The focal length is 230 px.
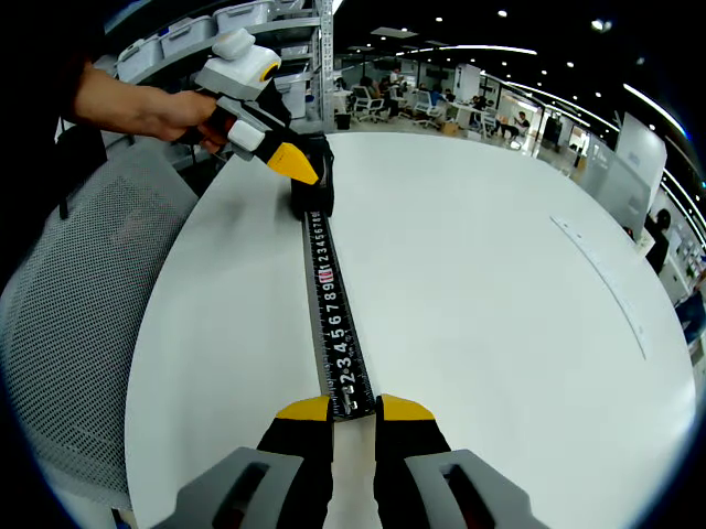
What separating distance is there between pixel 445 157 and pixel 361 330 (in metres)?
0.438

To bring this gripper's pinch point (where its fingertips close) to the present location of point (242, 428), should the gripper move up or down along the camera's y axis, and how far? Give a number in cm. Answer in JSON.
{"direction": "down", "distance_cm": 2.8}

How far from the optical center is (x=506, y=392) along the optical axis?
126 millimetres

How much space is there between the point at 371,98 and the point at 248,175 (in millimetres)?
4321

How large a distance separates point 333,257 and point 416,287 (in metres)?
0.072

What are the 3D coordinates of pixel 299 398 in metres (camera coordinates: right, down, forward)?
(-0.034, 0.071, 0.127)

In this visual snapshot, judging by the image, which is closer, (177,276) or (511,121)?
(177,276)

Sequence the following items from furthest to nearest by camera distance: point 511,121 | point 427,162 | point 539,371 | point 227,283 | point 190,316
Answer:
1. point 511,121
2. point 427,162
3. point 227,283
4. point 190,316
5. point 539,371

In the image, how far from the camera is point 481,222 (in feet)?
0.849

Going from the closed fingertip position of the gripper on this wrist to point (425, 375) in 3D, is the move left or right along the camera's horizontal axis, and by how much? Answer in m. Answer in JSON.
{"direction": "right", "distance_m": 0.041}

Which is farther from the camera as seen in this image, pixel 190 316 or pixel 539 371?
pixel 190 316

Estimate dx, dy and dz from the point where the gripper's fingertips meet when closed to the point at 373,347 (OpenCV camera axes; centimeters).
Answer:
(0.8, -1.7, 2.7)

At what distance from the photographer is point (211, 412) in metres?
0.114

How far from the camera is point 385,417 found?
0.273ft

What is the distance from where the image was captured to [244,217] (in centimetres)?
25.3

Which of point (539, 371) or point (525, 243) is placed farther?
point (525, 243)

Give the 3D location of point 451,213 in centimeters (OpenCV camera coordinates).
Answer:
(12.0, -8.5, 26.6)

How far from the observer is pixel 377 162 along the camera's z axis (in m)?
0.365

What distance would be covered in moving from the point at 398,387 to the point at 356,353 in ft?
0.121

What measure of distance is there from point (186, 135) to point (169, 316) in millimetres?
199

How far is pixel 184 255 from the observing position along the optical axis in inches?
8.30

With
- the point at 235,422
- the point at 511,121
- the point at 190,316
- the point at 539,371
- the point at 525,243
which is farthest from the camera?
the point at 511,121

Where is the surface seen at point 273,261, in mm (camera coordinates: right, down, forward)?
(-75, -18, 203)

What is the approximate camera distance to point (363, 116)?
3.455m

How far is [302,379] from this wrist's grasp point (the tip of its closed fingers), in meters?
0.039

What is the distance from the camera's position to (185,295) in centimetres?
17.4

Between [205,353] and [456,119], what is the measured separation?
4910 millimetres
